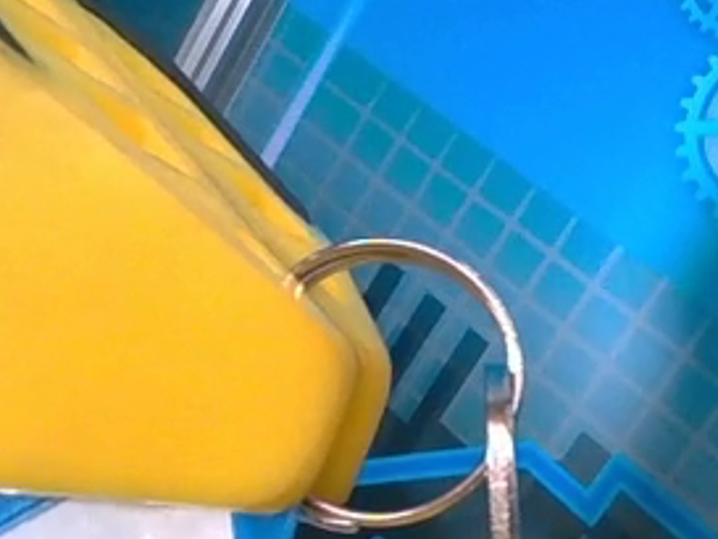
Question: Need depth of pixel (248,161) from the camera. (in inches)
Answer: About 4.8 in.

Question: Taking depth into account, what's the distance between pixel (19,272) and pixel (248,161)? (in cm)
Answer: About 4.6 cm.

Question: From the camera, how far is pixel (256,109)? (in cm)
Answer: About 84.3 cm.

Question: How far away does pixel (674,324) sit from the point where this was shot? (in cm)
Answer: About 62.6 cm.

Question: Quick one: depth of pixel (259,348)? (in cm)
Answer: About 8.3 cm.

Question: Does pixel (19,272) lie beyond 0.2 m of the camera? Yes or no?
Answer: No.

